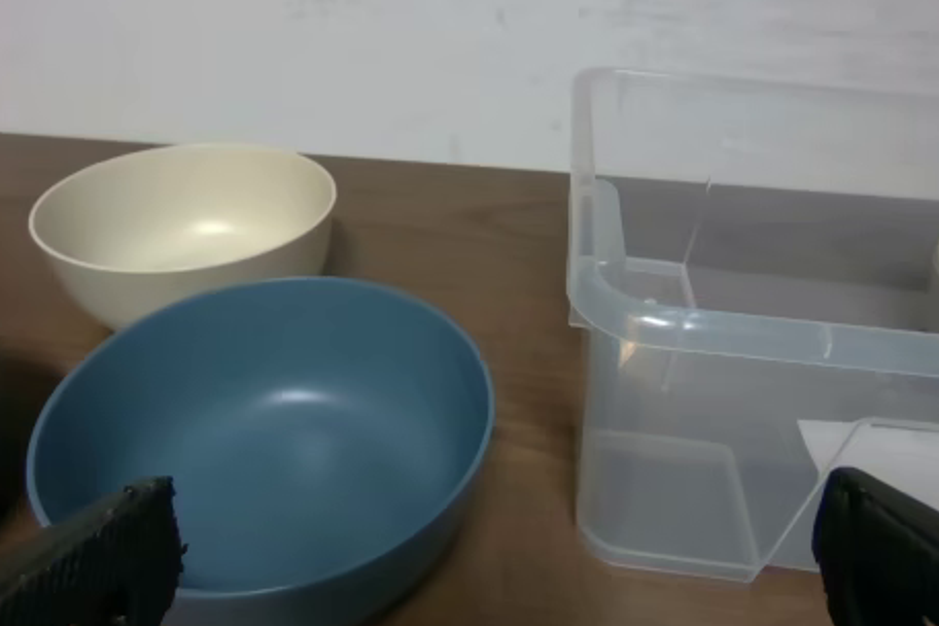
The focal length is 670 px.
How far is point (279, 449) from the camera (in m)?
0.32
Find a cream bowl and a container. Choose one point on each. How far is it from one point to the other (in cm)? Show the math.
Cream bowl: pixel (176, 221), depth ≈ 46.4 cm
Container: pixel (771, 196), depth ≈ 42.9 cm
Gap across the image ≈ 39.9 cm
Depth gap = 46.4 - 42.9 = 3.5 cm
Total distance = √(gap across the image² + depth gap²) = √(39.9² + 3.5²) = 40.1 cm
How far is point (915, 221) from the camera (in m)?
0.43
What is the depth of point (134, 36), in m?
0.58
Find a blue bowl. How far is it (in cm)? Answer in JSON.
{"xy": [295, 392], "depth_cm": 33.7}
